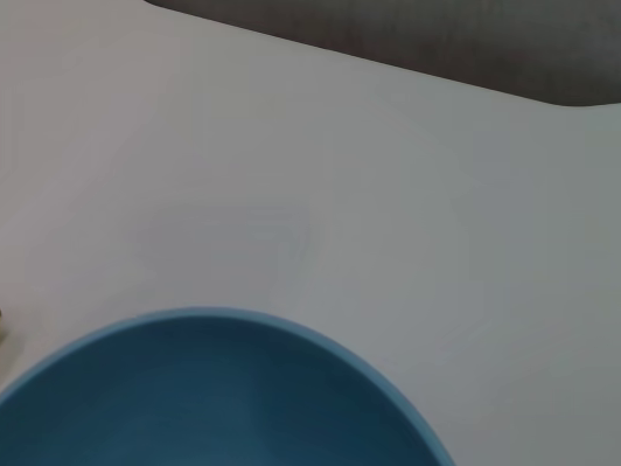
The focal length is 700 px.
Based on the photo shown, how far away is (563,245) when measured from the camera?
0.40m

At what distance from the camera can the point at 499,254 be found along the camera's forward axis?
390 millimetres

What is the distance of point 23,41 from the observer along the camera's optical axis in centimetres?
49.9

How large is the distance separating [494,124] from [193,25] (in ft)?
0.75

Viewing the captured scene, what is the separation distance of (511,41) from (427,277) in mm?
200

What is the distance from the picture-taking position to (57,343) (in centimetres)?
34.3

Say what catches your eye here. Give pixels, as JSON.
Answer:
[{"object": "bowl", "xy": [194, 412]}]

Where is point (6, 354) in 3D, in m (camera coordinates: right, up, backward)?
(-0.146, -0.058, -0.339)

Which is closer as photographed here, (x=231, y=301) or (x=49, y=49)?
(x=231, y=301)

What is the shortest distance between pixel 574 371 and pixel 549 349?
1.5 centimetres

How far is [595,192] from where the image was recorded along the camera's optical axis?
0.42 meters

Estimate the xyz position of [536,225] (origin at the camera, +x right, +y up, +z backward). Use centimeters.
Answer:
(12.7, 0.4, -40.4)

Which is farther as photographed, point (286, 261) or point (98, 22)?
point (98, 22)

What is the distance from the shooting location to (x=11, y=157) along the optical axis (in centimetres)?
42.3

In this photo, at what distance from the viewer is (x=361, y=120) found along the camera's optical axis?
0.46 meters

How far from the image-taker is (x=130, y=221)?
395 mm

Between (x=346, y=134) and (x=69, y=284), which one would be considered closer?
(x=69, y=284)

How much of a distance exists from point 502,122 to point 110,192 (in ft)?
0.82
